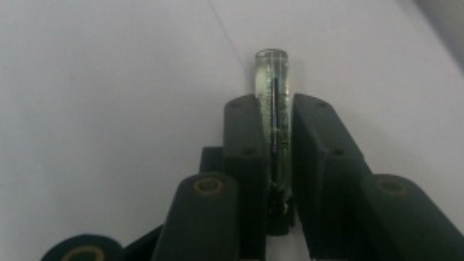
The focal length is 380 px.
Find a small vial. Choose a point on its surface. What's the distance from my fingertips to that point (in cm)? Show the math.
Where the fingertips would meet: at (269, 133), depth ≈ 11.2 cm
Small vial: at (271, 58), depth ≈ 9.8 cm
Ahead = object depth - fingertip depth = 9.8 - 11.2 = -1.4 cm
Right of the fingertips ≈ 0.0 cm
Down from the fingertips ≈ -2.0 cm
Distance = √(ahead² + right² + down²) = √((-1.4)² + 0.0² + (-2.0)²) = 2.4 cm
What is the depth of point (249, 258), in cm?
7.7
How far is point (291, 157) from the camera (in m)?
0.09
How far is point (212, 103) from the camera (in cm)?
11.8
